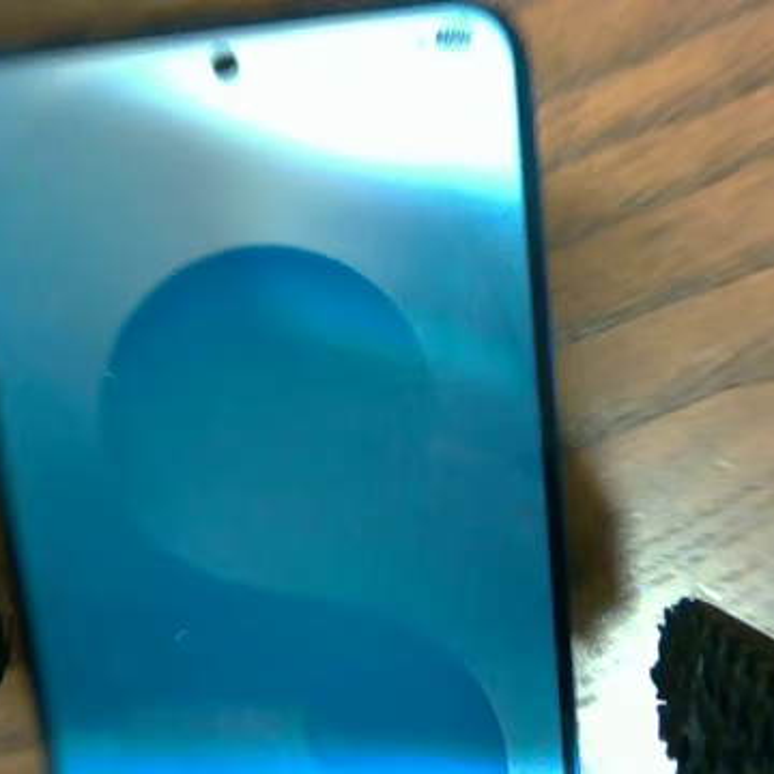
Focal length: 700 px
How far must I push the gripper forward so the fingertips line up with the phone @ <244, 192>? 2 cm
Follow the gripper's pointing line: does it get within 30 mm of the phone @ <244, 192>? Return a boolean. false
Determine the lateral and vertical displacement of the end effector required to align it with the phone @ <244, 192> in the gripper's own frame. 1 cm left, 6 cm up
